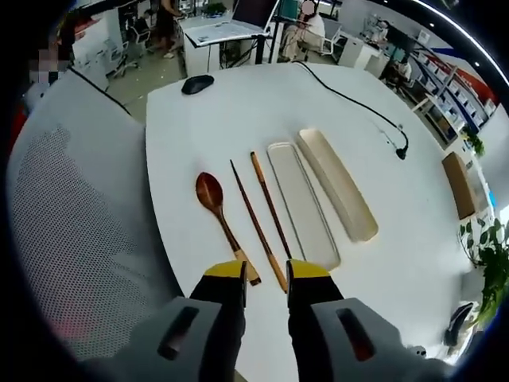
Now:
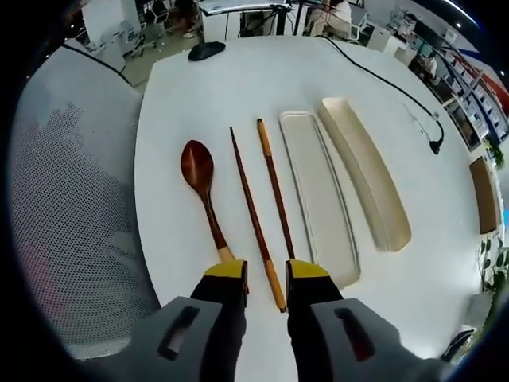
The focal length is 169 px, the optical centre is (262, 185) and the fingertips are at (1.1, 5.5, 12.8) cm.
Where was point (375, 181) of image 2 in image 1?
[345, 194]
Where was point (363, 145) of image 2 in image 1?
[334, 165]
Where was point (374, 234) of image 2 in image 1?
[347, 231]
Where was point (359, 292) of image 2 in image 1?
[341, 276]
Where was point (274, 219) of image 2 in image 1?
[272, 227]
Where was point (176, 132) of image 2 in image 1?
[185, 163]
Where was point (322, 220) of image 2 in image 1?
[306, 225]
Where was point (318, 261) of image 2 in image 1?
[307, 255]
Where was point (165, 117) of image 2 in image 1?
[172, 150]
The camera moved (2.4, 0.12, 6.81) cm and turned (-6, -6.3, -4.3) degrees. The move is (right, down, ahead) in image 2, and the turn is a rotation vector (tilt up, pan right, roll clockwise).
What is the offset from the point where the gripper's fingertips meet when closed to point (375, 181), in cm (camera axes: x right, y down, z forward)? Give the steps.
Match in image 1: (345, 194)
Lens distortion: too large to triangulate
Estimated depth ≈ 19.0 cm
Right of the camera ≈ 15.1 cm
Down from the camera ≈ -0.5 cm
From the fingertips = (right, down, depth) - fingertips = (15.1, -0.5, 19.0) - (1.1, 5.5, 12.8) = (14.0, -6.0, 6.2) cm
If I closed now, would that point be between the fingertips? no
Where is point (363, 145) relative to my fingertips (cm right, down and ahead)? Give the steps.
Match in image 1: (334, 165)
Lens distortion: too large to triangulate
Estimated depth ≈ 21.0 cm
Right of the camera ≈ 14.6 cm
Down from the camera ≈ -5.9 cm
From the fingertips = (right, down, depth) - fingertips = (14.6, -5.9, 21.0) - (1.1, 5.5, 12.8) = (13.5, -11.4, 8.2) cm
If I closed now, would that point be between the fingertips? no
